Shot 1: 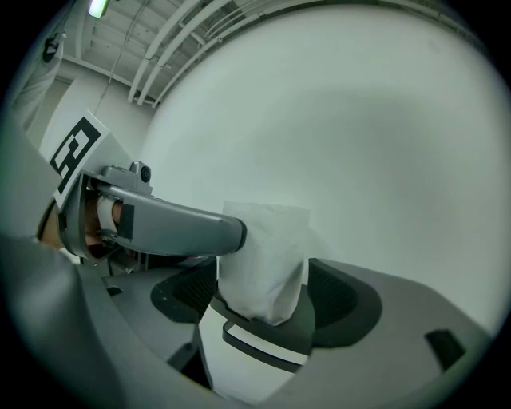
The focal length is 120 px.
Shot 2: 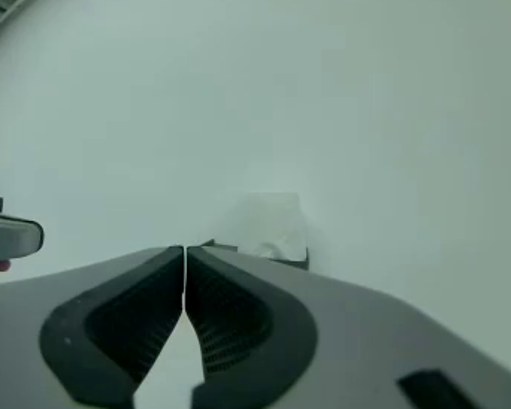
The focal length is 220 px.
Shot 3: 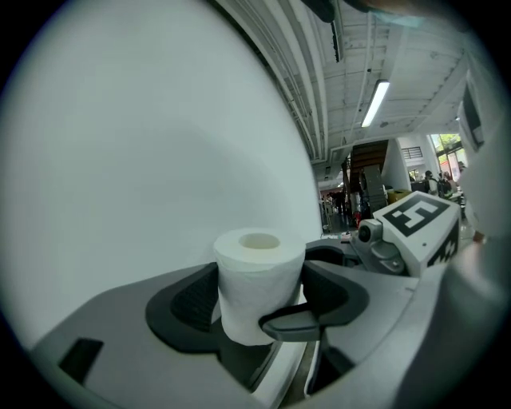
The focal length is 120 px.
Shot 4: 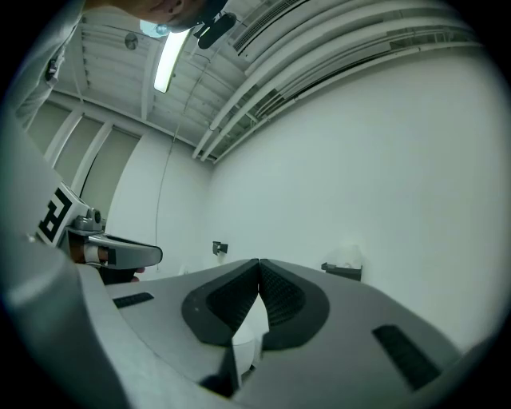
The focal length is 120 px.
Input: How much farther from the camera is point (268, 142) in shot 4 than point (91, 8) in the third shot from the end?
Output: 72.1 centimeters
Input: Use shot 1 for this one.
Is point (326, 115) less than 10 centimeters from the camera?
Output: no
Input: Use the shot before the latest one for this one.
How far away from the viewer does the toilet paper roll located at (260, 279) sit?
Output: 7.8 centimeters
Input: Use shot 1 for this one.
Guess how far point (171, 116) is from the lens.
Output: 66.1 centimeters
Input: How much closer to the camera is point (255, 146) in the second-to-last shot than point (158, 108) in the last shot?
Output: 98.6 centimeters
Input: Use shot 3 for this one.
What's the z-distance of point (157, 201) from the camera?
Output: 12.9 centimeters
